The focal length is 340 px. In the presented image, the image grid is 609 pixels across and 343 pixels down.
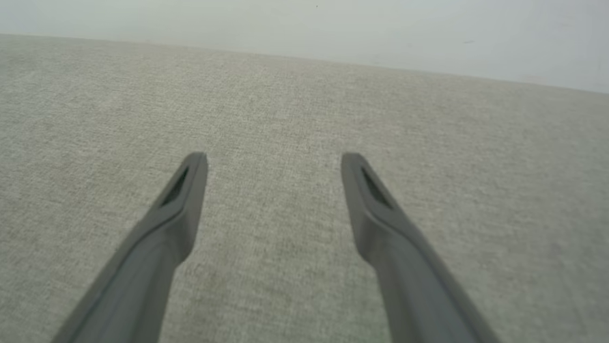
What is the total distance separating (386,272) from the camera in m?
0.081

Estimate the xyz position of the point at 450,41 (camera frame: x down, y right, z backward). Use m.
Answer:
(-0.172, 0.192, -0.447)

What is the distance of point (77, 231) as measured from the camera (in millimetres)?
138

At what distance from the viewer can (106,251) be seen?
0.431ft

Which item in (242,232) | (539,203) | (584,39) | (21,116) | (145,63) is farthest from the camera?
(584,39)

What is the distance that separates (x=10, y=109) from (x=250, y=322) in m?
0.222

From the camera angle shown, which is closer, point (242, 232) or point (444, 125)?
point (242, 232)

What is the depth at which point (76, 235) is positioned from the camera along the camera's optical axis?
0.136 meters

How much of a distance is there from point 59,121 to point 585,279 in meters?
0.283

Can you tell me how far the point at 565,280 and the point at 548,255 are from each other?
1.2 centimetres

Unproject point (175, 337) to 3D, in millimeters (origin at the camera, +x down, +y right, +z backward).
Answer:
(56, -43, -111)

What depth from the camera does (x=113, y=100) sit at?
219 millimetres

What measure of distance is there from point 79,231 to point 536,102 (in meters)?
0.313

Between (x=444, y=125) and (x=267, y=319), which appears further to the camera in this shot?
(x=444, y=125)

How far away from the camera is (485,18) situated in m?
0.424

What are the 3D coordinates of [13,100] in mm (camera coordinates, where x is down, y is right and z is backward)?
(-50, -208, -213)

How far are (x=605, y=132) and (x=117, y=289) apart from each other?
295mm

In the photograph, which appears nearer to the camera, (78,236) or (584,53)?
(78,236)

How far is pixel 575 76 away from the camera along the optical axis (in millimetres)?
451

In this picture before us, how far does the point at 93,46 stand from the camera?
32.3 cm

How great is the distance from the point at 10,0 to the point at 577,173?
80.0cm

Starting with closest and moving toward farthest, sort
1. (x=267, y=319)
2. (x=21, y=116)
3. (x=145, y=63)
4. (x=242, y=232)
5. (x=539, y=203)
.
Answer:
(x=267, y=319) < (x=242, y=232) < (x=539, y=203) < (x=21, y=116) < (x=145, y=63)

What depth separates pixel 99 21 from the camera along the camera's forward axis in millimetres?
507
